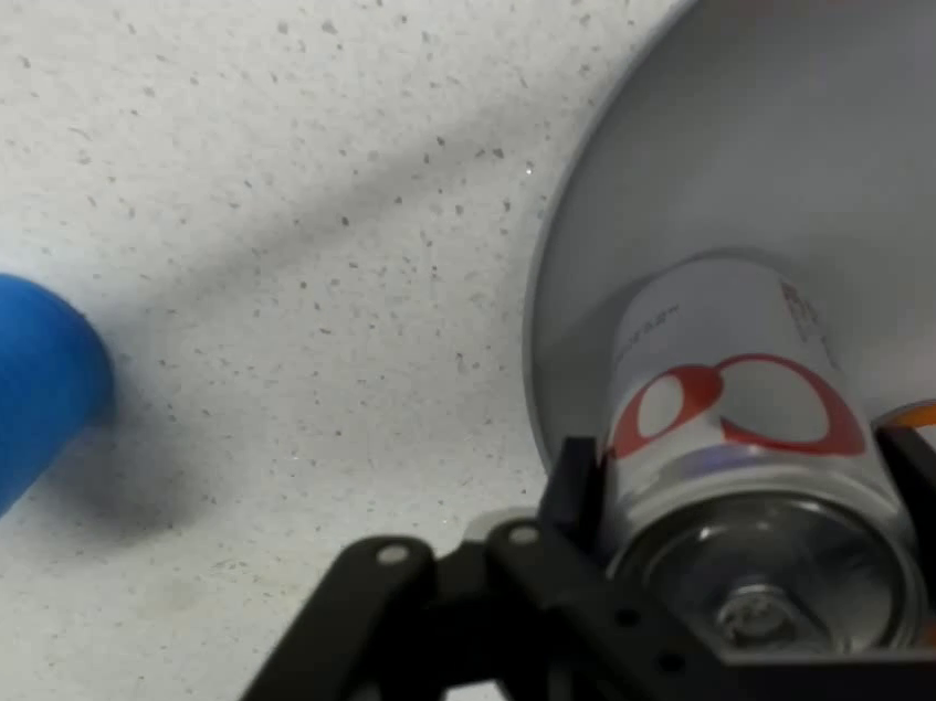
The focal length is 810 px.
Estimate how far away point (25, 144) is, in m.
0.231
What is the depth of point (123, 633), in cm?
34.1
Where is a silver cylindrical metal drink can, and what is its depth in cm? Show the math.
Pixel: (758, 528)
Edges: (609, 473), (873, 443)
Span in pixels = sqrt((873 - 609)^2 + (473 - 443)^2) = 266 px
Actual span ≈ 4.8 cm
Distance = focal length * actual span / span in pixels = 810 * 4.8 / 266 = 14.6 cm
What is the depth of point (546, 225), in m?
0.208
